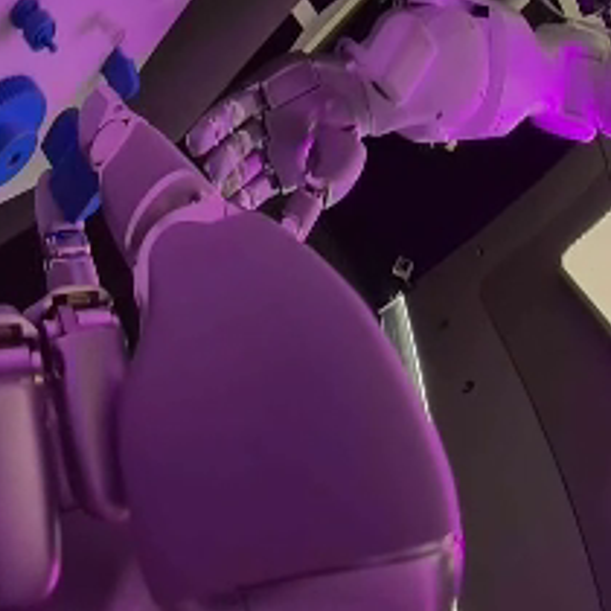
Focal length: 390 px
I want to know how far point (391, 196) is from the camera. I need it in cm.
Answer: 305.7 centimeters.
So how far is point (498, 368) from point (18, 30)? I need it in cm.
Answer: 238.2 centimeters.
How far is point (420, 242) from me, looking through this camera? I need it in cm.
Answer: 319.0 centimeters.
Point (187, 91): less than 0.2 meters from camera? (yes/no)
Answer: No.
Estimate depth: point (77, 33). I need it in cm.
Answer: 15.2 centimeters.
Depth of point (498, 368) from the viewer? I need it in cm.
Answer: 213.6 centimeters.
